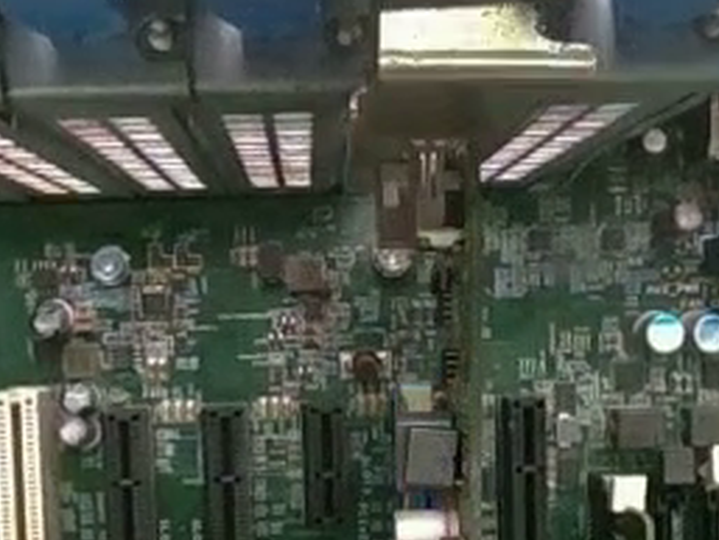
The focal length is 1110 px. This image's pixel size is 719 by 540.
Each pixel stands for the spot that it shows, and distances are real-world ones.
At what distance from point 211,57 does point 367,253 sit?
11.2 centimetres

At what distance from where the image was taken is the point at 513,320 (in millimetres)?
232

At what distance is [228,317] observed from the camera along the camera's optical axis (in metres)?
0.230

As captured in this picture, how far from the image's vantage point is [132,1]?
121 mm

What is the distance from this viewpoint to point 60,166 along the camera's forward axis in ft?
0.578

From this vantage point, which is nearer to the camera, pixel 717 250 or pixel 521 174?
pixel 521 174

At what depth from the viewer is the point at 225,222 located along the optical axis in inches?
9.09

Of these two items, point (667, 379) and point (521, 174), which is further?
point (667, 379)

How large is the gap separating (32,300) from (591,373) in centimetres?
11.8

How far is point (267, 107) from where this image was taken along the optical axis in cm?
13.3

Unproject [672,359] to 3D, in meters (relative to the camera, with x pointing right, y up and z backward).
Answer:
(0.066, -0.019, -0.233)

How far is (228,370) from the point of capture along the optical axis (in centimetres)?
22.9

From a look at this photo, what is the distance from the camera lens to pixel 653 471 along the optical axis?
22.1 cm

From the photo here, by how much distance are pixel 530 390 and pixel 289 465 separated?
0.053 metres

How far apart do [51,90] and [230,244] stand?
0.357 feet

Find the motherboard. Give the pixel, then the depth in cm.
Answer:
(267, 390), 22.9 cm

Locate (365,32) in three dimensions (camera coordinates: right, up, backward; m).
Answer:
(0.001, 0.026, -0.124)
